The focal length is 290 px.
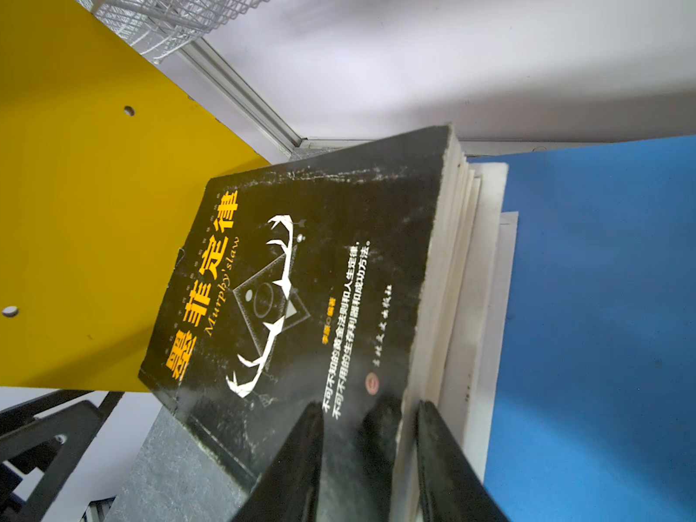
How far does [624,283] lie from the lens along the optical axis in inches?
4.70

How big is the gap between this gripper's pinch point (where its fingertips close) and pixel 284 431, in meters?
0.04

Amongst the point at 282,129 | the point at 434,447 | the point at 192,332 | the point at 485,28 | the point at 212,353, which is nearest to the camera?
the point at 434,447

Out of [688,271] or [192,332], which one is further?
[192,332]

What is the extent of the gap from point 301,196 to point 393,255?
68 mm

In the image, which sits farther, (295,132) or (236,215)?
(295,132)

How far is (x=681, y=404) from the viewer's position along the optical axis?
99 mm

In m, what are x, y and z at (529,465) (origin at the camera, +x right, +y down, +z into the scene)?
(0.076, 0.080, 0.120)

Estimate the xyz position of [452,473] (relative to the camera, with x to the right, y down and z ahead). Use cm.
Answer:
(2.3, 4.4, 6.4)

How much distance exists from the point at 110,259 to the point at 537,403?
0.845 feet

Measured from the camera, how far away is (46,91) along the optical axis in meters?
0.17

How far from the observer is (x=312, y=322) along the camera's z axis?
0.389ft

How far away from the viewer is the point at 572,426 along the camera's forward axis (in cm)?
11.5

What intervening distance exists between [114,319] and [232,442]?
134mm

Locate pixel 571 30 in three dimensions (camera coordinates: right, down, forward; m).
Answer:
(0.179, -0.172, 0.216)

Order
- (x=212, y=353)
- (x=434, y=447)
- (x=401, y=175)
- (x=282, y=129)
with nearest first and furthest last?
(x=434, y=447), (x=401, y=175), (x=212, y=353), (x=282, y=129)

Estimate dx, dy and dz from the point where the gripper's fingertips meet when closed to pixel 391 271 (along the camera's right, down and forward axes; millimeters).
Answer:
(10, -44, 3)

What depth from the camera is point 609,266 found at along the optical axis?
4.92 inches

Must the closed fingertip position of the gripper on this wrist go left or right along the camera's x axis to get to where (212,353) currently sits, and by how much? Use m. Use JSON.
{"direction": "left", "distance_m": 0.078}

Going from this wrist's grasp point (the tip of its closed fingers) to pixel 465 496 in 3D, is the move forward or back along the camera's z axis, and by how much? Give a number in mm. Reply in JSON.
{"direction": "back", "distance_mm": 37}

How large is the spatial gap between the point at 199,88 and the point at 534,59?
19.98 inches

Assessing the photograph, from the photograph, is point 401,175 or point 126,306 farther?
point 126,306

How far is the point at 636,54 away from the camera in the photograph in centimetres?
20.7

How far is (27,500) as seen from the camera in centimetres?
15.8

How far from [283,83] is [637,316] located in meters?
0.52

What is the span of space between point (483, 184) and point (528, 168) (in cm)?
6.8

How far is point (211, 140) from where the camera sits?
24.3 centimetres
